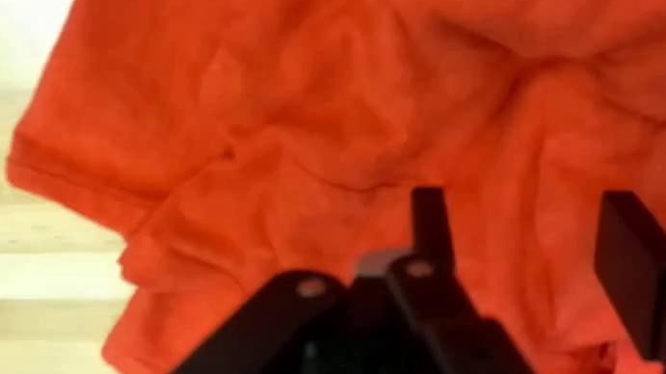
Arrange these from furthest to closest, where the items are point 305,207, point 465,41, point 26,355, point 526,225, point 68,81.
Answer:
point 26,355
point 68,81
point 305,207
point 526,225
point 465,41

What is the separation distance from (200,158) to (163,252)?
37 millimetres

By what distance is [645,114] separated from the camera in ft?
0.561

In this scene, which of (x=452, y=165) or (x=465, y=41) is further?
(x=452, y=165)

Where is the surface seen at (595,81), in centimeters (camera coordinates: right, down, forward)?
(6.8, -2.8, 17.8)

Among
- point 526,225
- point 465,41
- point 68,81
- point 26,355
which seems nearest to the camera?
point 465,41

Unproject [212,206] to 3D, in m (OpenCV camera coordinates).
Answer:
(-0.041, 0.007, 0.249)

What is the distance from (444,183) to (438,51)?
0.045 meters

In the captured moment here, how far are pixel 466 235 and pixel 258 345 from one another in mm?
118

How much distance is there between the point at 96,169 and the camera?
268 millimetres

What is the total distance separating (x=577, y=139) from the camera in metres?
0.187

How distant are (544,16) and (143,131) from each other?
152 mm

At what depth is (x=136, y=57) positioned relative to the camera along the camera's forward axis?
0.817ft

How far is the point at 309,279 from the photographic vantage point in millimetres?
119

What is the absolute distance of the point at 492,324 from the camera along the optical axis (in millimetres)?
101

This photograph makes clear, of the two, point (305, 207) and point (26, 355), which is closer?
point (305, 207)

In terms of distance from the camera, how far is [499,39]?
0.174 metres

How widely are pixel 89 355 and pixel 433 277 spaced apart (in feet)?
0.934

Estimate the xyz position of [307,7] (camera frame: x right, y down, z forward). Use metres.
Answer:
(-0.007, -0.053, 0.206)

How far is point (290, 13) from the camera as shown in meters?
0.208

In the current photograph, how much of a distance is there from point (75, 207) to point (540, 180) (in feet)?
0.574

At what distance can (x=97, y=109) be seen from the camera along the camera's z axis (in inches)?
10.16

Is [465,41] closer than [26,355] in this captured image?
Yes
